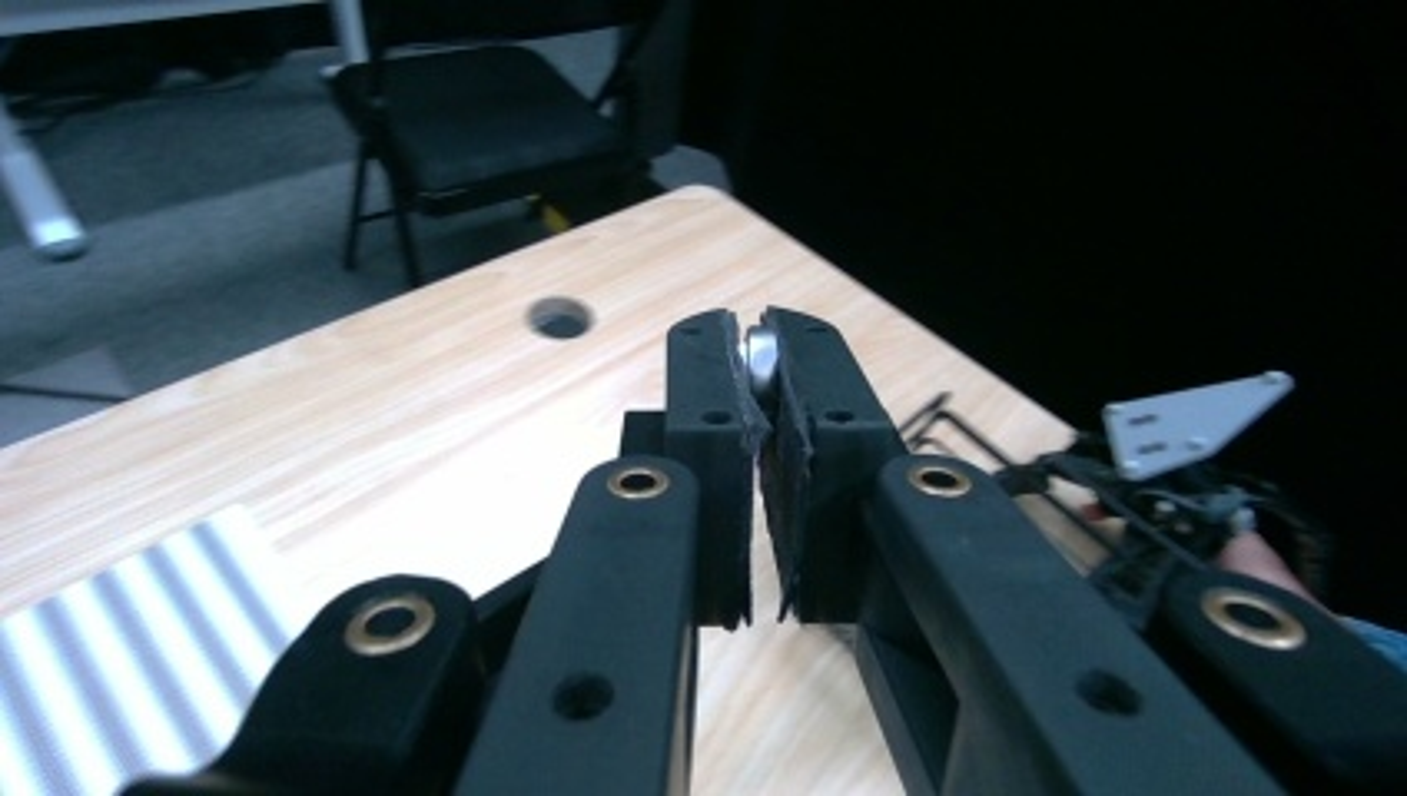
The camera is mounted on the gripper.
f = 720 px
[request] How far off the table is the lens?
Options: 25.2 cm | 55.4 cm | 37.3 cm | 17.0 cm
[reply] 37.3 cm
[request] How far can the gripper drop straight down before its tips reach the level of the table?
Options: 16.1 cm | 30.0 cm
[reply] 30.0 cm
